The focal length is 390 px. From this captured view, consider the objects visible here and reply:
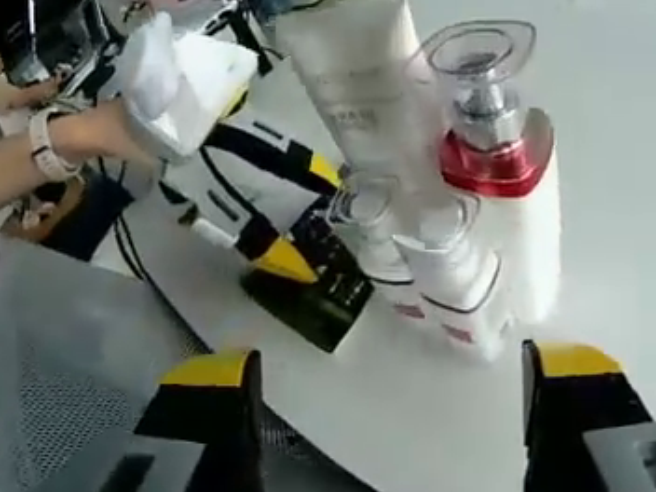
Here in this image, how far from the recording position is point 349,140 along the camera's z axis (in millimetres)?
157

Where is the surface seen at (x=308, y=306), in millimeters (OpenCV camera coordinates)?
(-14, 42, 270)

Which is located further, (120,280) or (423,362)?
(120,280)

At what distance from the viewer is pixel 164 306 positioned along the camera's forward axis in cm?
37.3

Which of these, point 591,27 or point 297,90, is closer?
point 591,27

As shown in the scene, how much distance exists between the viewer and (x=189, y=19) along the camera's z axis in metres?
0.592

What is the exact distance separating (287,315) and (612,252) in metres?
0.221

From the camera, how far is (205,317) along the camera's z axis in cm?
32.9

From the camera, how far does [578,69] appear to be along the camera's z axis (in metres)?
0.292

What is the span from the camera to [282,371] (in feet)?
0.862

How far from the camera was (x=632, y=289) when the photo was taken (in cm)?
17.6

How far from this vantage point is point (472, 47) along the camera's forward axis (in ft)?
0.338

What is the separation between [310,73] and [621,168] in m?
0.230

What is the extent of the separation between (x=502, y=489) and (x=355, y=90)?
0.199 meters

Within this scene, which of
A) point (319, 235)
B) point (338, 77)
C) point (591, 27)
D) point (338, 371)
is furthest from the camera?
point (591, 27)

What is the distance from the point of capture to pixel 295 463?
0.220 metres

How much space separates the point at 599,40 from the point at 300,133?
356 millimetres

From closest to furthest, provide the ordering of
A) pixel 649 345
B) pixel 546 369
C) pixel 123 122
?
1. pixel 546 369
2. pixel 649 345
3. pixel 123 122

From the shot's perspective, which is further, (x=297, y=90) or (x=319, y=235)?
(x=297, y=90)

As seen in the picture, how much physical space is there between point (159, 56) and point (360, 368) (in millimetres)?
210

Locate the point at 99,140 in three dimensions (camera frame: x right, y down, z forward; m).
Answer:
(-0.144, -0.057, 0.208)

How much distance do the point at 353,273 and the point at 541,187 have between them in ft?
0.548

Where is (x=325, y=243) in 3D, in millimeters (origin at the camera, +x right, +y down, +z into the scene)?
(-2, -2, 287)
